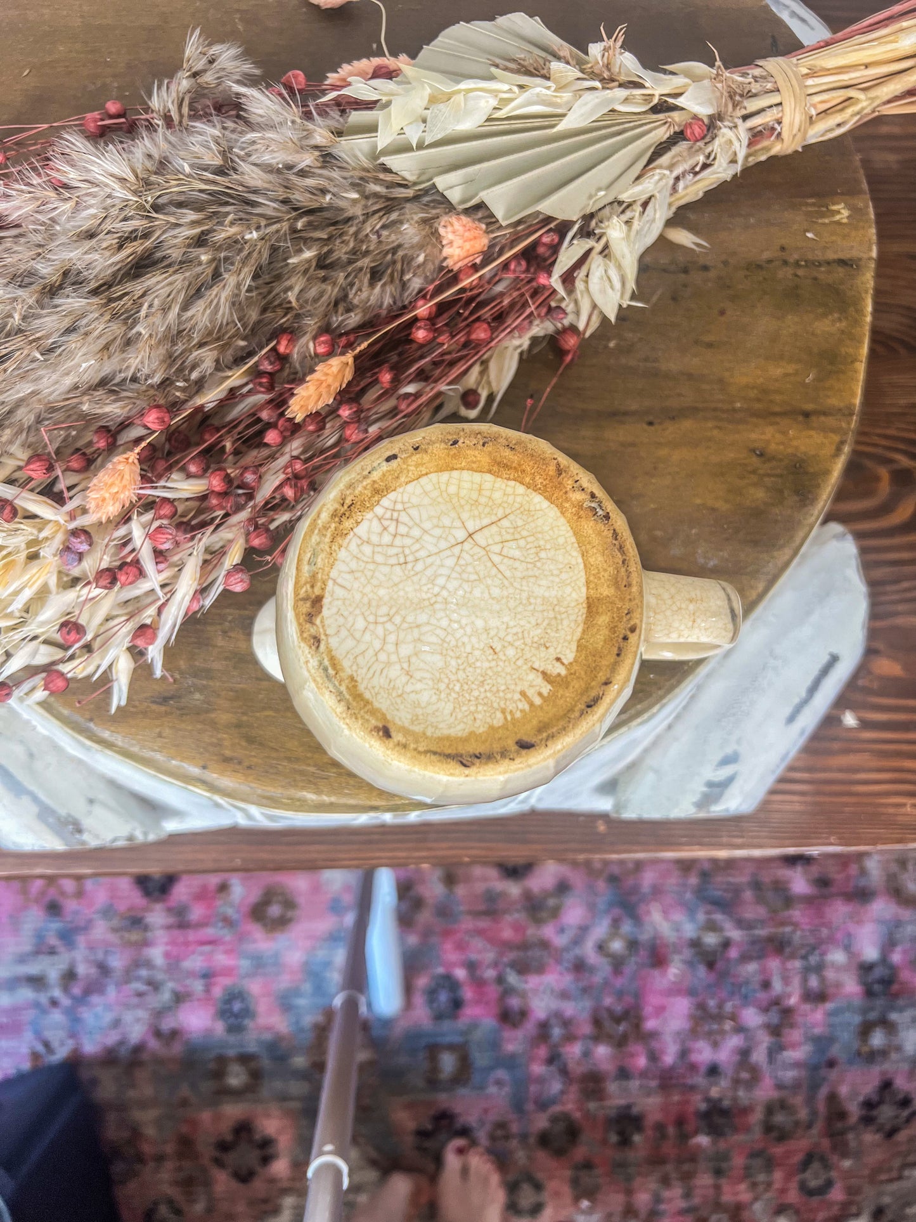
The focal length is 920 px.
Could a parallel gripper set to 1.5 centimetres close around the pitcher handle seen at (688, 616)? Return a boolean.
False
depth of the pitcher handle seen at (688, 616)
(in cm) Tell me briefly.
Around 31.0 centimetres.
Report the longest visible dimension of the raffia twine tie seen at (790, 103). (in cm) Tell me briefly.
around 3.1 centimetres
